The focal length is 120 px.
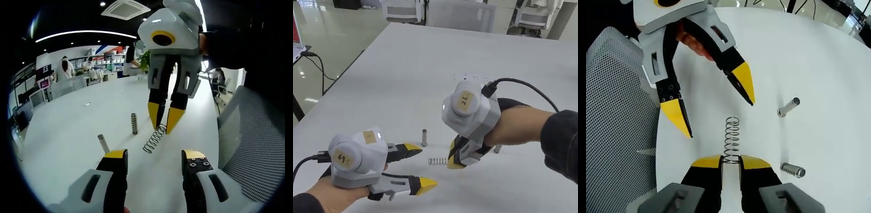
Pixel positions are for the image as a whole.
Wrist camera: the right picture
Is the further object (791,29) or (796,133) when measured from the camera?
(791,29)

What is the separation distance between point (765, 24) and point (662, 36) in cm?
33.2

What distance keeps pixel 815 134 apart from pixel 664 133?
285 millimetres

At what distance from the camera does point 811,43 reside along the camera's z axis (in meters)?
0.289

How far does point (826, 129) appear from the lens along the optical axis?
0.654 ft

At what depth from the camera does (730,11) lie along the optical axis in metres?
0.335

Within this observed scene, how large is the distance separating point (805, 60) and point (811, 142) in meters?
0.207

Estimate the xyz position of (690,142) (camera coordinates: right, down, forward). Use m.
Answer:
(-0.064, 0.060, 0.193)

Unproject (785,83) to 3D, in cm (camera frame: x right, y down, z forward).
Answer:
(11.8, -4.9, 23.8)

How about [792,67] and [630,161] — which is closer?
[630,161]

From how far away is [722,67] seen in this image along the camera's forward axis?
0.130 meters

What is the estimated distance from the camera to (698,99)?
0.731 ft

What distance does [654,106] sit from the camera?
23.0 centimetres

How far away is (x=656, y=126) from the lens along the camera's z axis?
9.16 inches

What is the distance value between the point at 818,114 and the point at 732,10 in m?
0.407

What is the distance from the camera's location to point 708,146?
191 millimetres

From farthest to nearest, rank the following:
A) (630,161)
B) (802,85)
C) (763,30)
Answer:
(763,30) → (802,85) → (630,161)
